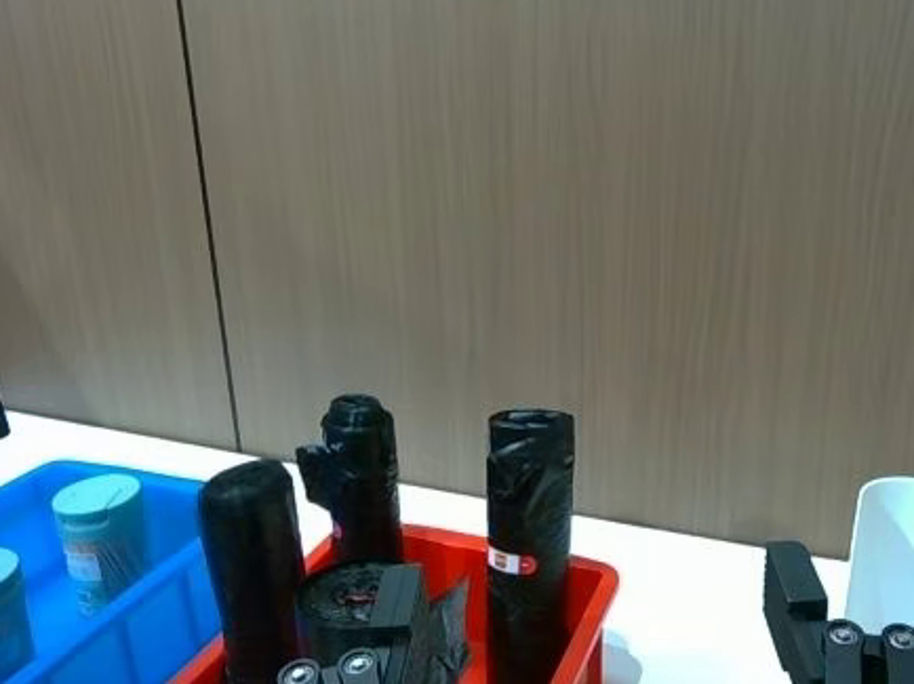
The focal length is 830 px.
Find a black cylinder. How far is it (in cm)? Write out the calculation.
Position in the image: (531, 449)
Edges: (489, 561), (567, 561)
Apparent span = 567 - 489 = 78 px
Real span ≈ 4.1 cm
Distance from the camera = focal length * real span / apparent span = 830 * 4.1 / 78 = 43.6 cm
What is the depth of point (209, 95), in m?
0.643
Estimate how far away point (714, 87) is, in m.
0.528
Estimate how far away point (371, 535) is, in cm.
45.9
